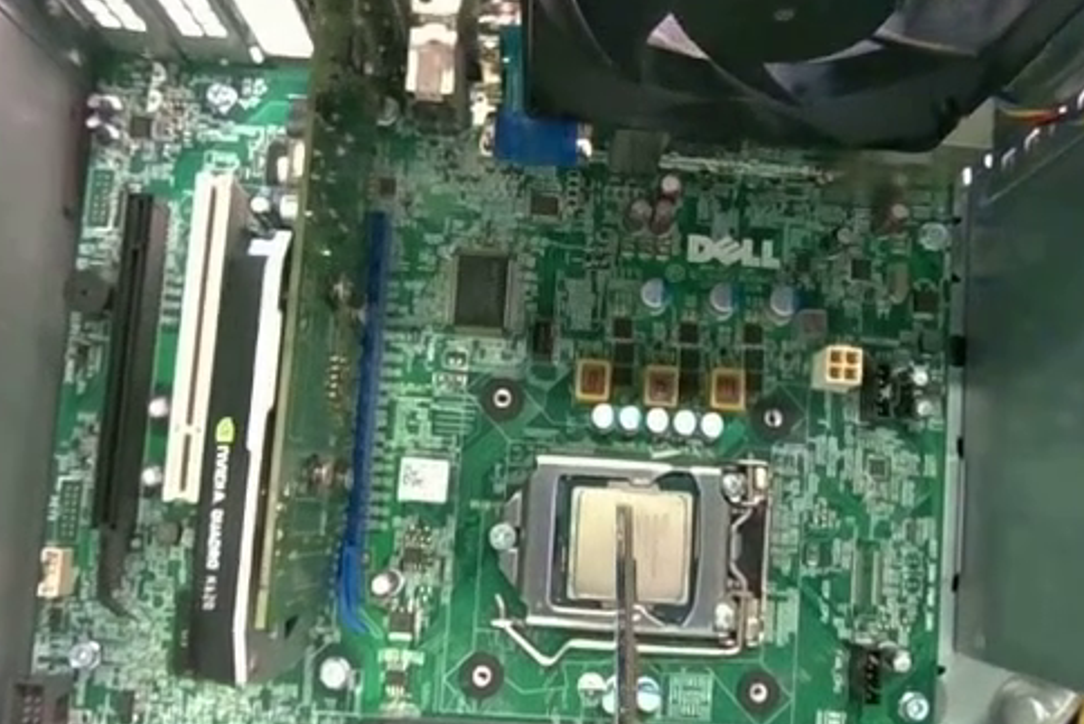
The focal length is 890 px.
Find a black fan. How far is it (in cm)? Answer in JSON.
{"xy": [722, 28], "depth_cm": 16.0}
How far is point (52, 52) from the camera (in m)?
0.230
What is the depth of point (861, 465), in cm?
24.7
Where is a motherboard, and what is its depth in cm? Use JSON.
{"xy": [384, 357], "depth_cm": 24.3}
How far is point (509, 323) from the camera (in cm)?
24.6
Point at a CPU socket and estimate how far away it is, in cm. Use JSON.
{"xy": [697, 514], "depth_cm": 23.9}
